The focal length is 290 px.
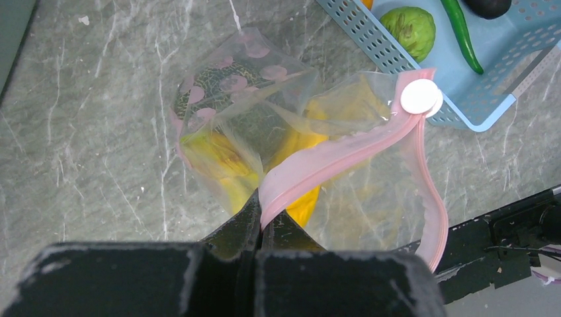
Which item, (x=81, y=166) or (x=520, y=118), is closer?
(x=81, y=166)

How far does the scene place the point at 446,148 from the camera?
0.424m

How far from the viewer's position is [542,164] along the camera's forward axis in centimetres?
44.6

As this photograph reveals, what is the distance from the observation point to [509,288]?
0.457 meters

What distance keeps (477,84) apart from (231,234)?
450 mm

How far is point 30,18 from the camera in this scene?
1.121 feet

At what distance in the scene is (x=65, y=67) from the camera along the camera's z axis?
35.3cm

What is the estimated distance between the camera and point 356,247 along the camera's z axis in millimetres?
423

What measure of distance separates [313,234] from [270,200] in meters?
0.314

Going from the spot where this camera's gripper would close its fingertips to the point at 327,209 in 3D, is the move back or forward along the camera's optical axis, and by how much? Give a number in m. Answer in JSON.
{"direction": "forward", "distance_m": 0.262}

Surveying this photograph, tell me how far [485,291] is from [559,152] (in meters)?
0.250

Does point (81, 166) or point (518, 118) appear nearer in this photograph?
point (81, 166)

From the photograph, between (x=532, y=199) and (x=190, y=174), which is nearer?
(x=190, y=174)

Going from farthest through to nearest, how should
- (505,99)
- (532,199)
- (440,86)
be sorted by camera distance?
(532,199) > (440,86) > (505,99)

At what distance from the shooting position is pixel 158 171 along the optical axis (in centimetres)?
37.9

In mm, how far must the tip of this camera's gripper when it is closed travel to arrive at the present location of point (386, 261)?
118

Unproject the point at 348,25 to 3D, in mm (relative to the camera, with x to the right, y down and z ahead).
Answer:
(88, -174, 365)

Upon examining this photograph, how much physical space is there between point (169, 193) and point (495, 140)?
486mm

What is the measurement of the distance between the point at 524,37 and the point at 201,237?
527mm

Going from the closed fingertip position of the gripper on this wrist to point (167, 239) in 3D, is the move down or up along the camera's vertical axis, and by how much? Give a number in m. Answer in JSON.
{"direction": "down", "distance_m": 0.091}

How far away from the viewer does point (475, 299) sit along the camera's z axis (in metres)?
0.451

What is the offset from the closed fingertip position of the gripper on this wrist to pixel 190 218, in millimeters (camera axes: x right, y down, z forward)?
(-116, 63, 241)

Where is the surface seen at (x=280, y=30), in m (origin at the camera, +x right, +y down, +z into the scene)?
(0.001, -0.173, 0.379)

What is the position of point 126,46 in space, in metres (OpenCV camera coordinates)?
(-0.195, -0.145, 0.359)

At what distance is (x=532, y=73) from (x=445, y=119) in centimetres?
10.4

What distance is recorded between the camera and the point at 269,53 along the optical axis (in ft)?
1.234

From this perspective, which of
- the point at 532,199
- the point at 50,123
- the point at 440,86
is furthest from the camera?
the point at 532,199
